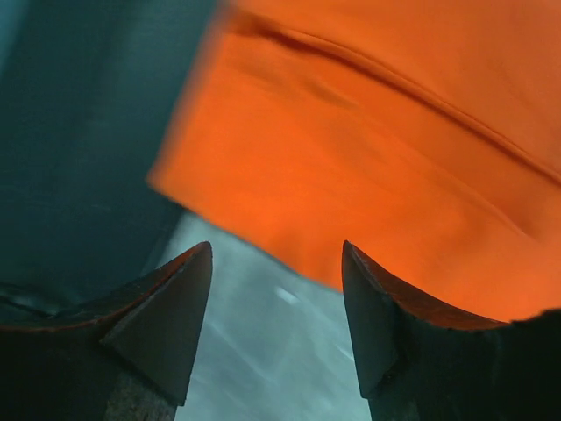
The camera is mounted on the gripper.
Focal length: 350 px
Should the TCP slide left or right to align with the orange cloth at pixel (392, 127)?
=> right
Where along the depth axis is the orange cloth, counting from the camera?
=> 19.8 cm
